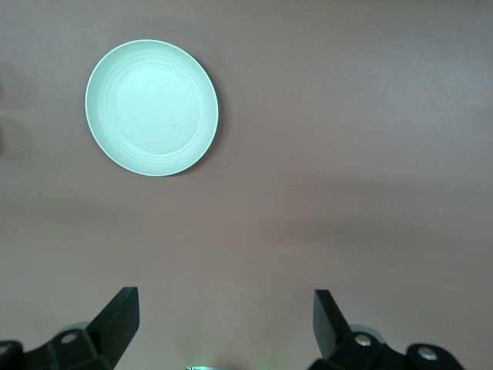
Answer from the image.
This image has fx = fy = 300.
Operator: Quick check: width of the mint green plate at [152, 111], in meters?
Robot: about 0.226 meters
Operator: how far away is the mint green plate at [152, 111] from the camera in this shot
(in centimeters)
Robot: about 52.7 centimeters
